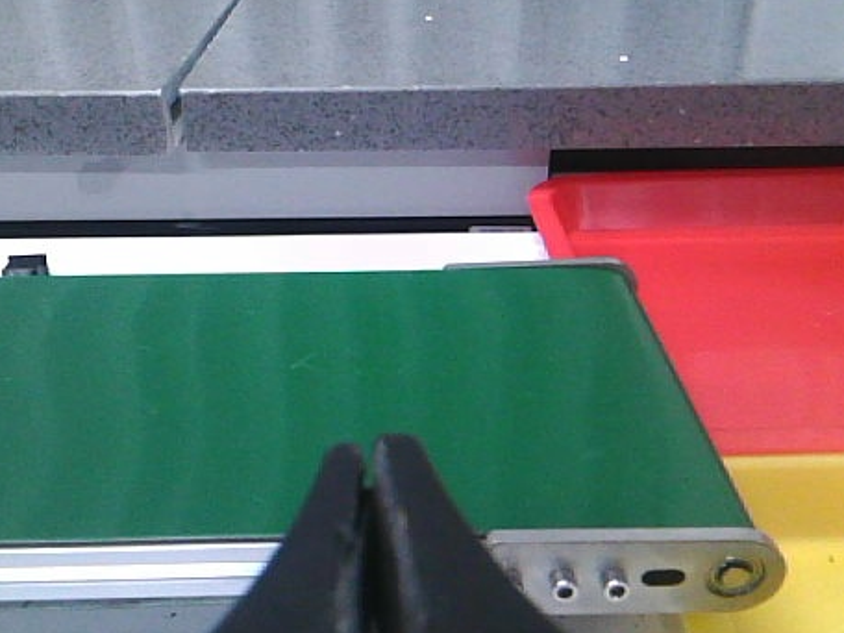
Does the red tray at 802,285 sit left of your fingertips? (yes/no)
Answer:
no
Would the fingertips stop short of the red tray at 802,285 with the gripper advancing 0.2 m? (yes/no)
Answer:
yes
